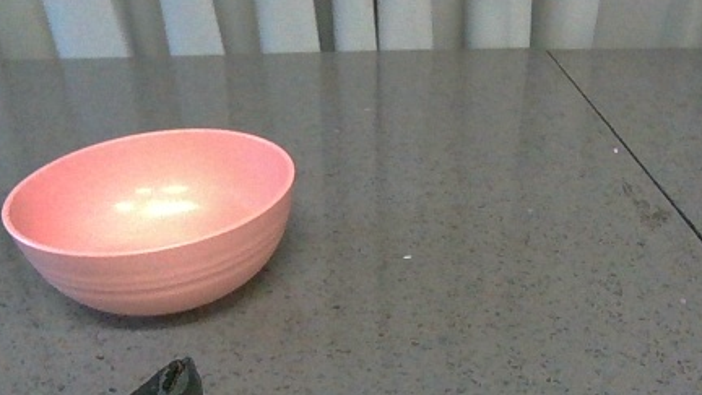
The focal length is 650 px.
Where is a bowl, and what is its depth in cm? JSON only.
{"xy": [150, 221], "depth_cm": 36.8}
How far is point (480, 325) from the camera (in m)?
0.304
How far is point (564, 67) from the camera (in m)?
0.658
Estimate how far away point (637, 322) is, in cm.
30.5
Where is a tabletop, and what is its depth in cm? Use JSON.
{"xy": [667, 195], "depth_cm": 41.9}
